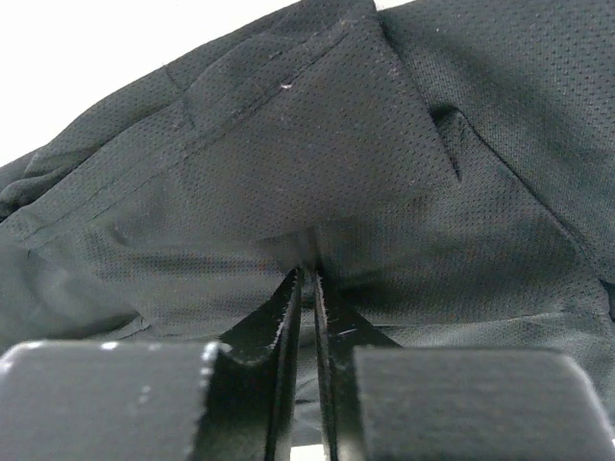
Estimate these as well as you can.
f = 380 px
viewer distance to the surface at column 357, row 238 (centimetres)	12.5
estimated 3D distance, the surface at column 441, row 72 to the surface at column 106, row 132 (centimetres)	9.7
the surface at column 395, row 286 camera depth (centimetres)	13.4
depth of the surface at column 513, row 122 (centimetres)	9.6
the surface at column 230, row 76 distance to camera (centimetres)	9.7
